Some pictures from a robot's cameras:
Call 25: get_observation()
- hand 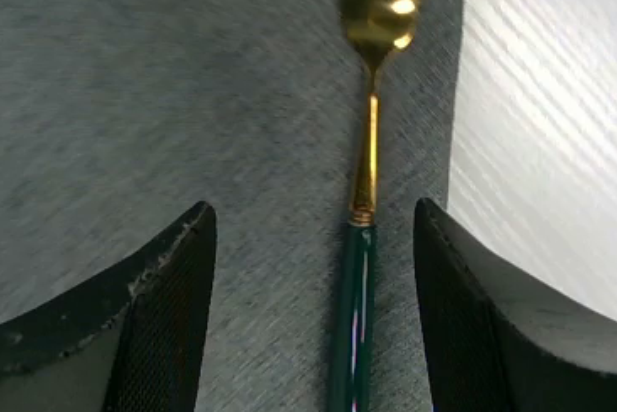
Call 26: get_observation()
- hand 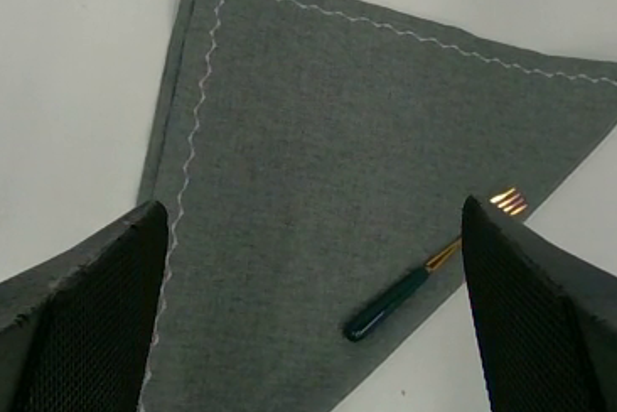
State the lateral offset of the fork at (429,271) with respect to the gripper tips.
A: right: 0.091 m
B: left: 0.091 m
A
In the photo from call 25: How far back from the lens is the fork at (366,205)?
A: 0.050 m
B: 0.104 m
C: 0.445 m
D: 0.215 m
D
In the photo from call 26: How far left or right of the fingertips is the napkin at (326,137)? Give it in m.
right: 0.010 m
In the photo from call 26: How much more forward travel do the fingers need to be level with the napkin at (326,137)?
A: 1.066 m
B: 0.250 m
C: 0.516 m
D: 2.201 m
B
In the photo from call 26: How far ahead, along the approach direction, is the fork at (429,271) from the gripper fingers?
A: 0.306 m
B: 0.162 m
B
